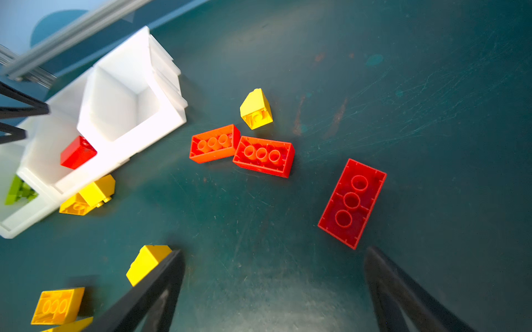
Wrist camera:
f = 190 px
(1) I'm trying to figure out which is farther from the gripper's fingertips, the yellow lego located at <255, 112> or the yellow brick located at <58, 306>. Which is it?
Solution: yellow brick
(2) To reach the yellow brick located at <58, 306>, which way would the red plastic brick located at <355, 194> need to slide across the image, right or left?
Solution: left
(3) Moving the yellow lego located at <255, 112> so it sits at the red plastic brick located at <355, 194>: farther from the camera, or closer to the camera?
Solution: closer
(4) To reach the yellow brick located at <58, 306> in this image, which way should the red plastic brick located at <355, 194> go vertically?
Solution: down
